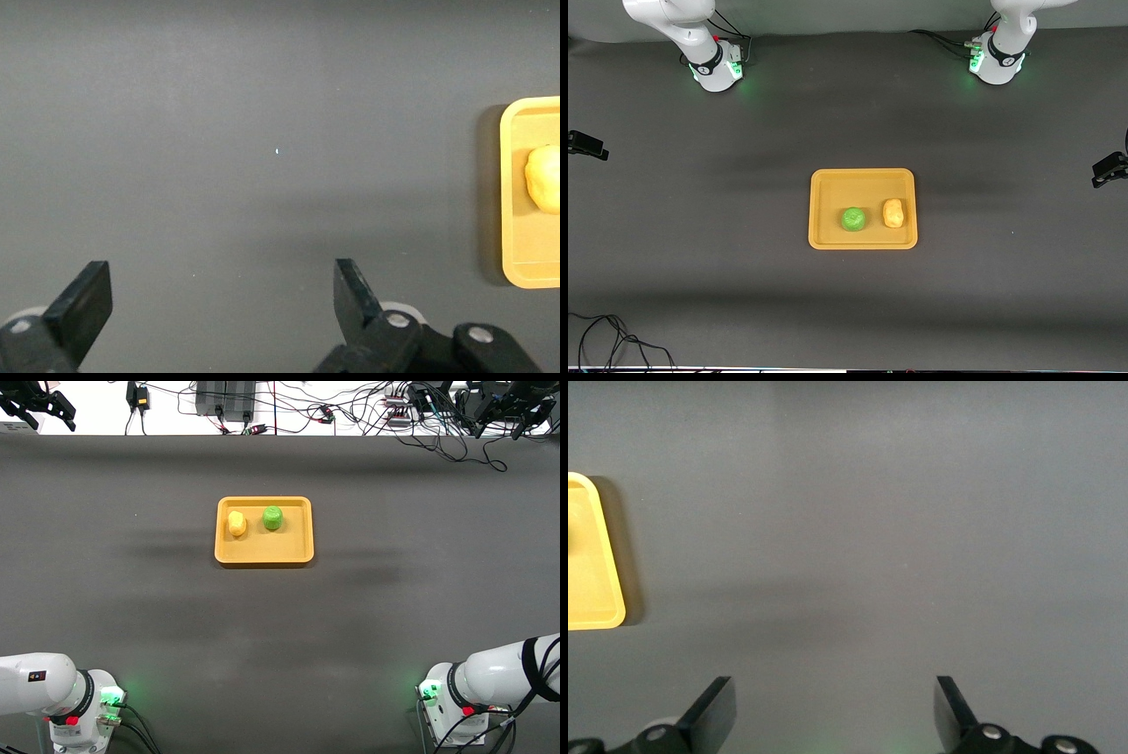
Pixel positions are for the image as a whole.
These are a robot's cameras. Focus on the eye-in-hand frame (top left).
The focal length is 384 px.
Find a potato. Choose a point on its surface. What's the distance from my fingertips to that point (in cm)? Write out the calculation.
Where the fingertips would meet: pixel (223, 284), depth ≈ 16.4 cm
Potato: pixel (544, 177), depth ≈ 50.2 cm
Forward = object depth - fingertip depth = 50.2 - 16.4 = 33.8 cm
Right of the fingertips ≈ 40.4 cm
Down from the fingertips ≈ -1.2 cm
Distance = sqrt(forward^2 + right^2 + down^2) = sqrt(33.8^2 + 40.4^2 + (-1.2)^2) = 52.7 cm
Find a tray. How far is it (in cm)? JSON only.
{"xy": [520, 265], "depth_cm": 54.3}
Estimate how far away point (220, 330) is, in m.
0.568
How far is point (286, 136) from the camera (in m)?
0.547
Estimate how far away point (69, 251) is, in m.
0.565
